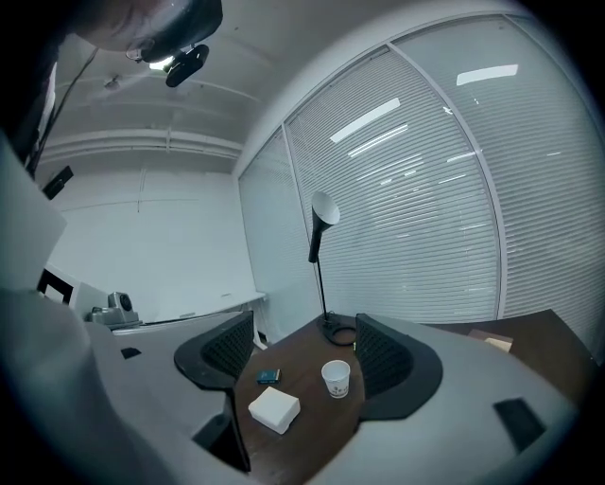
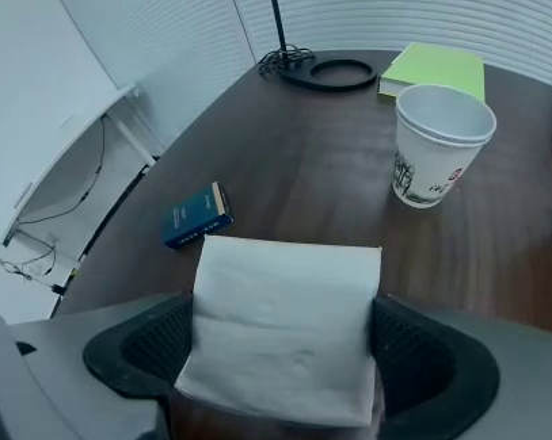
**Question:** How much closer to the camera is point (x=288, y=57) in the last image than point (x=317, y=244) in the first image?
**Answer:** 0.270 m

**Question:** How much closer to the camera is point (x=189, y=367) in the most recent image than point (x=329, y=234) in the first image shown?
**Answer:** 0.832 m

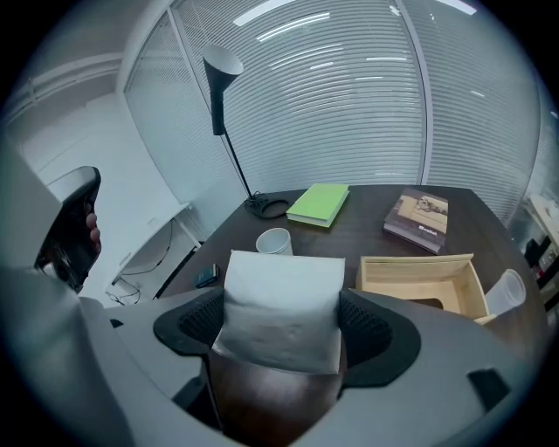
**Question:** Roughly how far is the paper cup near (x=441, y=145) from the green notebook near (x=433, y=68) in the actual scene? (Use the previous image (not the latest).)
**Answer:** roughly 0.294 m

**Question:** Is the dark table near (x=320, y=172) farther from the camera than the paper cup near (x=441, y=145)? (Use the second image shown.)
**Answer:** yes

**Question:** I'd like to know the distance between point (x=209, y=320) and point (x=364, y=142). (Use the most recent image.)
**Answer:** roughly 0.734 m

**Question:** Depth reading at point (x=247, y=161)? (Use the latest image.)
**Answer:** roughly 0.752 m

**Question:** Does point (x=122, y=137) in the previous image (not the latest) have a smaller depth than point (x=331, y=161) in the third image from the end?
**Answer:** no

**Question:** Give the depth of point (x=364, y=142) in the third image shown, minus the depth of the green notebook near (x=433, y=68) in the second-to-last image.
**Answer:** 0.241 m

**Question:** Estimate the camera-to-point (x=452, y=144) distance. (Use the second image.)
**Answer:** roughly 0.095 m

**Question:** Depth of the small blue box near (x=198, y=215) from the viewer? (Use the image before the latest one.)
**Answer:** roughly 0.211 m

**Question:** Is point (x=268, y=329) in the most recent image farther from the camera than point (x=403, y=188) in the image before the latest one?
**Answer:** no

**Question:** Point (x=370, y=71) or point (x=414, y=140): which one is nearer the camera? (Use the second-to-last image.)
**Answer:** point (x=414, y=140)

